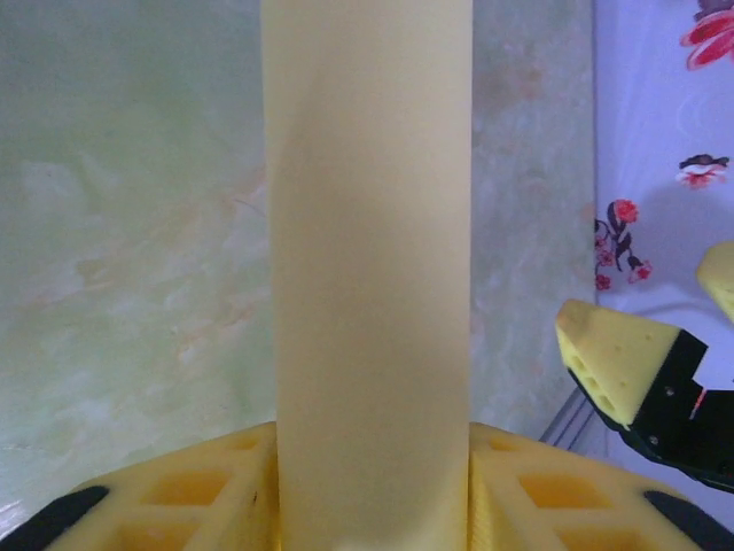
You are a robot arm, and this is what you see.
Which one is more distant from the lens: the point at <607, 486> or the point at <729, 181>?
The more distant is the point at <729, 181>.

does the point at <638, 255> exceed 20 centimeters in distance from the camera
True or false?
true

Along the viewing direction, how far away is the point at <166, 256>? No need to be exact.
Depth: 15 centimeters.

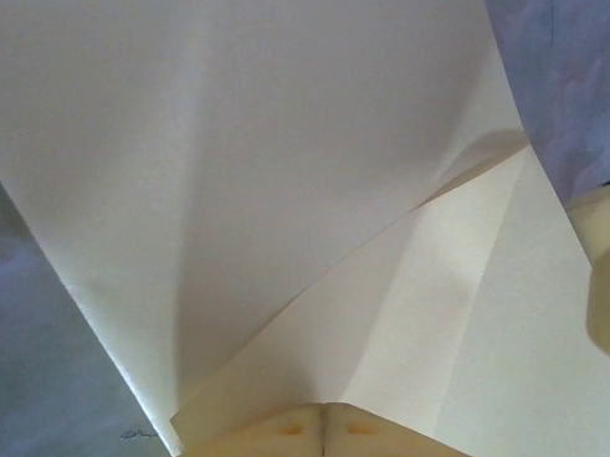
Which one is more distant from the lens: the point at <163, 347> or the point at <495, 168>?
The more distant is the point at <495, 168>.

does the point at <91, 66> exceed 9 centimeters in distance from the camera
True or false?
false

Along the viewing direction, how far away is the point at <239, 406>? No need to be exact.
Depth: 8 centimeters.

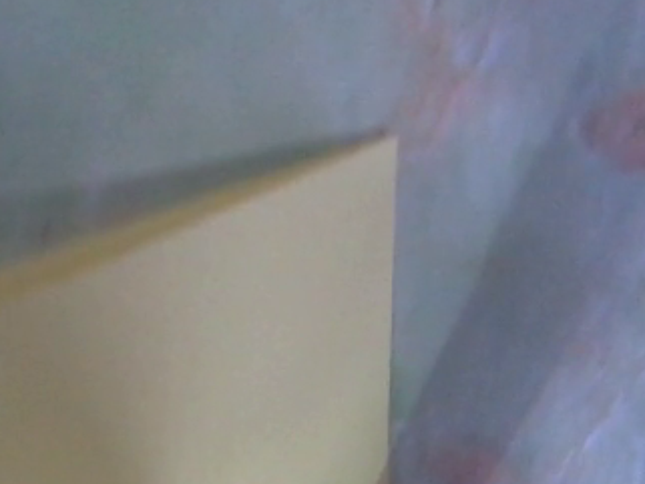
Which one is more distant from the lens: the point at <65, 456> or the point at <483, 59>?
The more distant is the point at <483, 59>.

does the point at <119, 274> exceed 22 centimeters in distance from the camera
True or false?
false

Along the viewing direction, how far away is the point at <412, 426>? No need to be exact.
Depth: 16 centimeters.

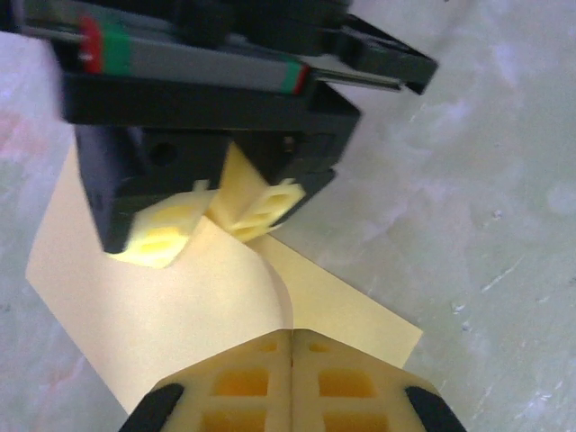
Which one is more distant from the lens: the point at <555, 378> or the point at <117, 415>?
The more distant is the point at <117, 415>.

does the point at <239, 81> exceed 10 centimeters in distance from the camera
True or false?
false

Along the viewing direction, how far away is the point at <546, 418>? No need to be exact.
Depth: 11 centimeters.

